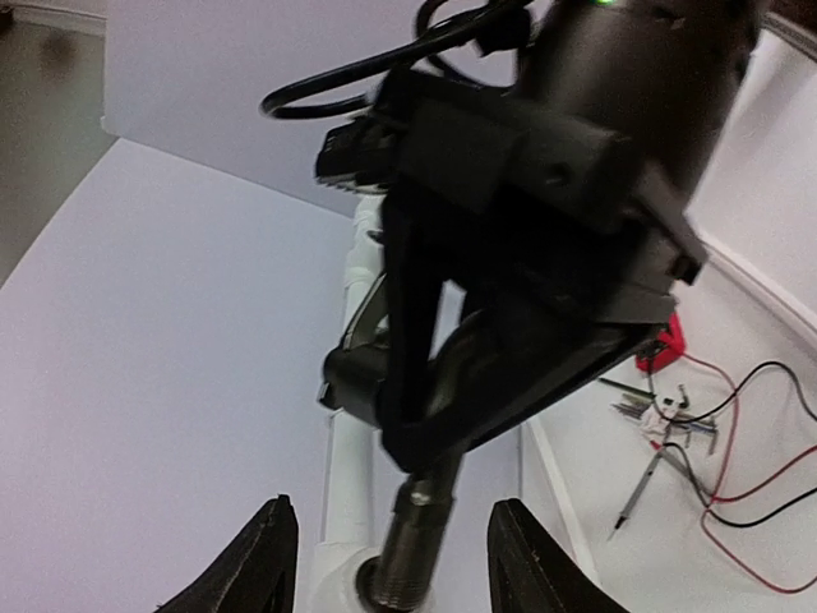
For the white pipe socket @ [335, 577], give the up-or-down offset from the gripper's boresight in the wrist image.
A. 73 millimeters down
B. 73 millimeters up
A
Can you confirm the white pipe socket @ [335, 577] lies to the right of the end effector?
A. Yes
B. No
B
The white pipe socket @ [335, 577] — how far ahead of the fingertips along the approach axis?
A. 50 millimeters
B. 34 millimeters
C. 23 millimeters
C
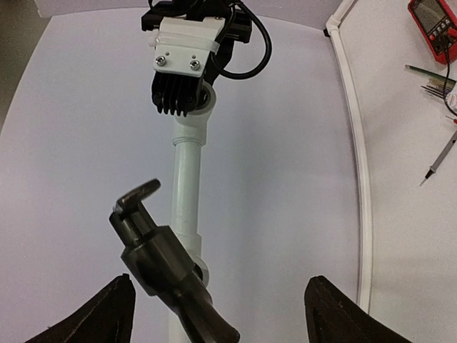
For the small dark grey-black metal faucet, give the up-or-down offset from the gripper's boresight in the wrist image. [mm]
5 millimeters up
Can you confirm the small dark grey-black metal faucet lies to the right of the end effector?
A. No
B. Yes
A
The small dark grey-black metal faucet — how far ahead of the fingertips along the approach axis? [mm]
13 millimeters
